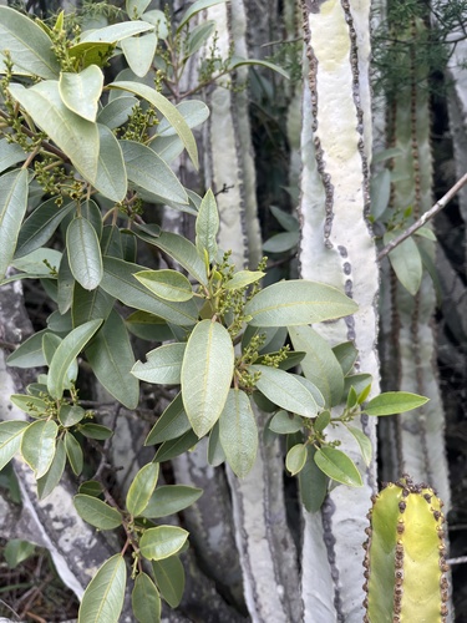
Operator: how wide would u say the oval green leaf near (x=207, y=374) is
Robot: 34 millimetres.
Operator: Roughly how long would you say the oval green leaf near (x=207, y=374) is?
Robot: 81 millimetres.
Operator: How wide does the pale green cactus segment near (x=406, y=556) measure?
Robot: 57 millimetres.
